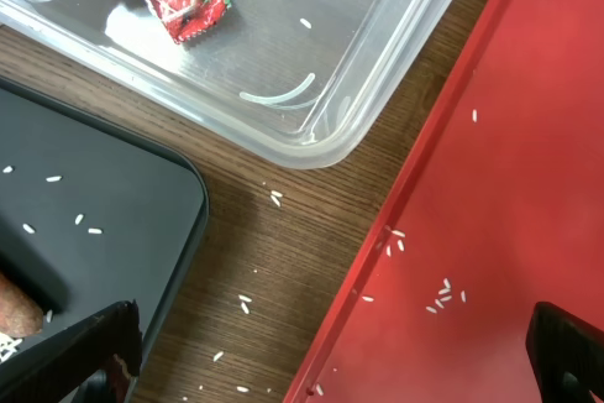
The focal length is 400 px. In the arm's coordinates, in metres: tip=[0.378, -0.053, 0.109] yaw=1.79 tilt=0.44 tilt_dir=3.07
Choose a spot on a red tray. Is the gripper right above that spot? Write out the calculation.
Red tray: at (560, 200)
Going straight down, the gripper lands at: (304, 237)
Error right in the picture ≈ 0.148 m
Error up in the picture ≈ 0.020 m
Picture right, in the arm's axes = (cos(yaw), sin(yaw)) = (cos(1.79), sin(1.79)) = (-0.217, 0.976)
Picture up, in the arm's axes = (-sin(yaw), cos(yaw)) = (-0.976, -0.217)
Move = error right * picture right + error up * picture up = 0.148 * (-0.217, 0.976) + 0.020 * (-0.976, -0.217) = (-0.052, 0.140) m
Target = tip + move = (0.378, -0.053) + (-0.052, 0.140) = (0.326, 0.087) m
Length of the move = sqrt((-0.052)^2 + 0.140^2) = 0.149 m
Lined up (within 0.02 m)? 0.149 >= 0.02, so no
